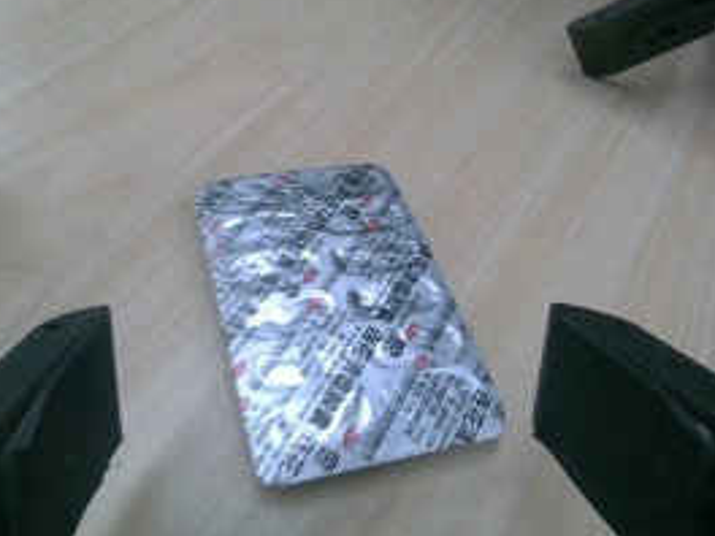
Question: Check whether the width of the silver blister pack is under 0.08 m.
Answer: yes

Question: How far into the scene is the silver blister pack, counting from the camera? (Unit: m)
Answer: 0.140

